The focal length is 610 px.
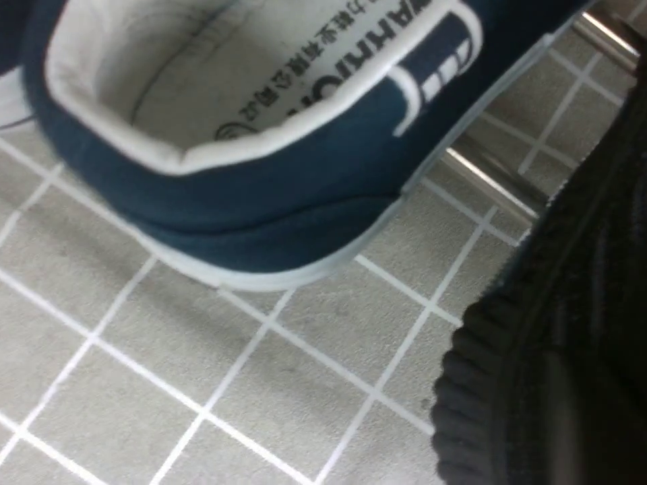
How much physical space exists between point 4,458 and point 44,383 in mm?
30

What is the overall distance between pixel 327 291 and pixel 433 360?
0.160 feet

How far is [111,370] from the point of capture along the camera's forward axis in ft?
0.755

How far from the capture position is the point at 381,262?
9.37 inches

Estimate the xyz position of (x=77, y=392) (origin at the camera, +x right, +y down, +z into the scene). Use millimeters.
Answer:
(-89, 55, 229)

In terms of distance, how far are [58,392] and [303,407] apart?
0.089m

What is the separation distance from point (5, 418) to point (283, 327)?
0.347 ft

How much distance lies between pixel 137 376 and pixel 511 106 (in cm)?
18.1

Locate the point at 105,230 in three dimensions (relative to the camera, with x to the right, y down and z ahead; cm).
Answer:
(-8.3, -0.5, 24.1)

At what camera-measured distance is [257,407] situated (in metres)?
0.229

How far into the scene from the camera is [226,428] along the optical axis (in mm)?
227

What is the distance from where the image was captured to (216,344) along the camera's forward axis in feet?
0.762

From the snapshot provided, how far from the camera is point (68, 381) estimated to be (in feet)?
0.753

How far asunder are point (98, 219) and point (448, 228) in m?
0.136

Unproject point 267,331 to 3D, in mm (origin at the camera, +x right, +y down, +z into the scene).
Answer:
(-21, 34, 233)

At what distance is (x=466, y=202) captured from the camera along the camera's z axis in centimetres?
24.2

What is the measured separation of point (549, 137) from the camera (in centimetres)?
24.7

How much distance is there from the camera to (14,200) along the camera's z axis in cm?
24.0
